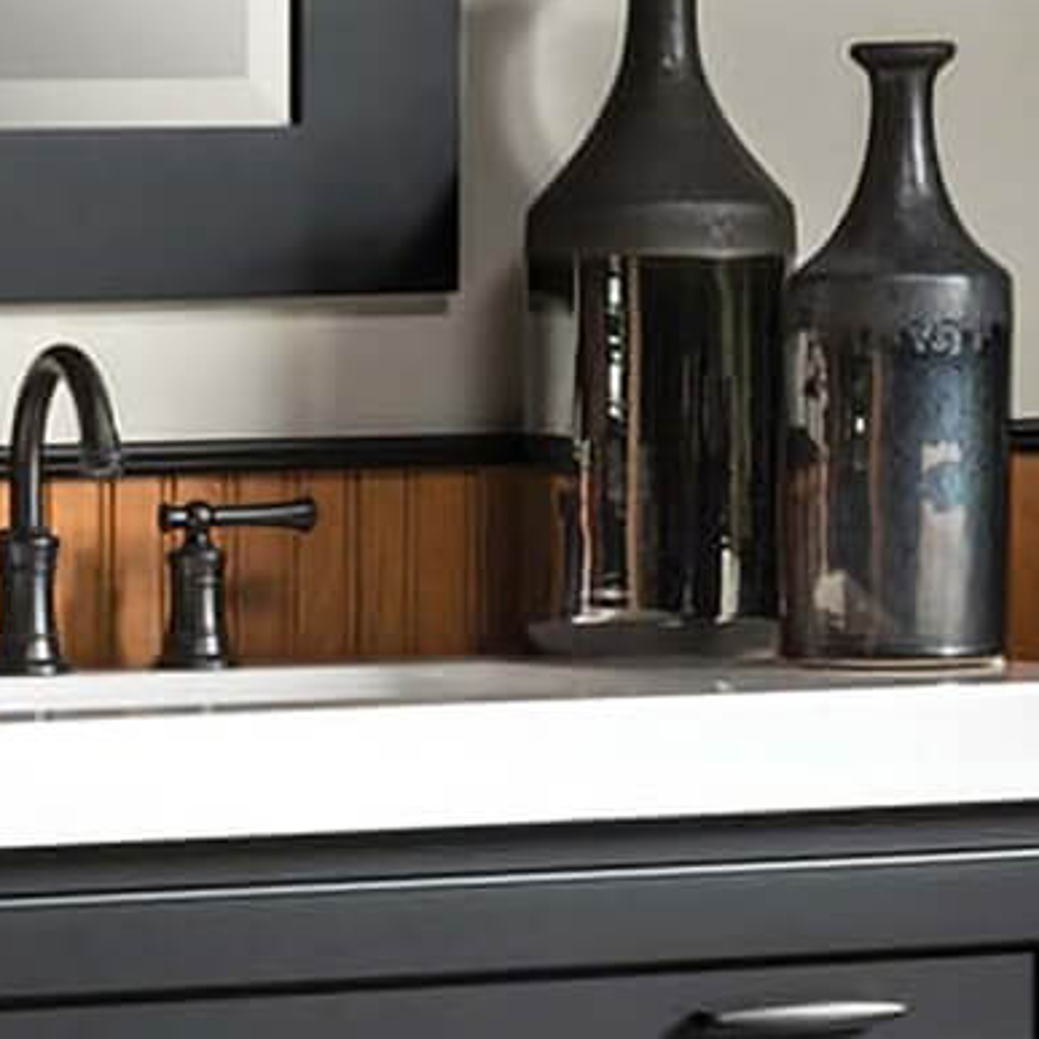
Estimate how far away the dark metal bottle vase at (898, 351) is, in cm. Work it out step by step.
Endpoints: (898, 42), (898, 665)
Actual size ≈ 38.5 cm
Apparent size = 665 - 42 = 623 px
Focal length ≈ 6690 px
Depth = focal length × actual size / apparent size = 6690 × 38.5 / 623 = 413.4 cm
